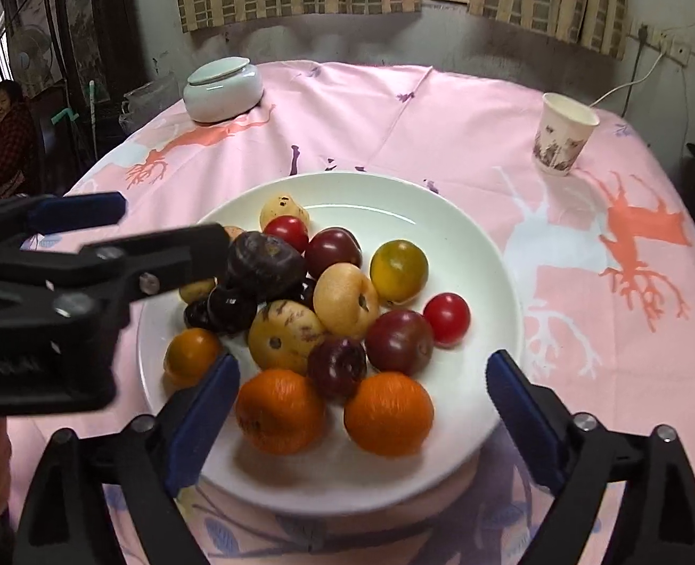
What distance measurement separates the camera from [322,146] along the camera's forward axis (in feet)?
1.200

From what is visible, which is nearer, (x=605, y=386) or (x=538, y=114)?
(x=605, y=386)

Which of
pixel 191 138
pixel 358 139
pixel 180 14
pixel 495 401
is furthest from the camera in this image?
pixel 180 14

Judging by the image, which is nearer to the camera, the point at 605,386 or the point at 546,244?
the point at 605,386

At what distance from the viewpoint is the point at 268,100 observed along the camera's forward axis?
0.464 m

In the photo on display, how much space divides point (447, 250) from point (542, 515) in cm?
19.8

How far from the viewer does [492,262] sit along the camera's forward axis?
0.686ft

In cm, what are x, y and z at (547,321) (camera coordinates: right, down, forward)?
(14.5, 3.1, 20.6)

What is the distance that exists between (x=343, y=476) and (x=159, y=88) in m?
1.199

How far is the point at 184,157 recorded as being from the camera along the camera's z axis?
38.8 centimetres

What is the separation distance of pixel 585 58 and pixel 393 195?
974mm

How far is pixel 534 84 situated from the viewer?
2.528ft

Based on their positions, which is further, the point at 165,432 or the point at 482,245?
the point at 482,245

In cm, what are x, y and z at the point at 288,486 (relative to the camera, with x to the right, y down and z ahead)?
(-3.2, 10.7, 14.6)

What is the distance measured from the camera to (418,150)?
0.351 meters

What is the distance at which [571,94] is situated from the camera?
0.729m

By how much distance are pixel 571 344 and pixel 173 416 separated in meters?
0.237

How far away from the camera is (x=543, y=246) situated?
248 mm

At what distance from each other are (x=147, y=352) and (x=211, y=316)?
0.057 meters

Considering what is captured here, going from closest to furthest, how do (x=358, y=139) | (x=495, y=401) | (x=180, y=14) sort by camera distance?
(x=495, y=401), (x=358, y=139), (x=180, y=14)

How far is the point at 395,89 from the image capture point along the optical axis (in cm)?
45.2

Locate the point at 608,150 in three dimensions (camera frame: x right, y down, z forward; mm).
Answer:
(375, -186, 332)

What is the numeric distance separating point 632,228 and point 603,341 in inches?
6.19
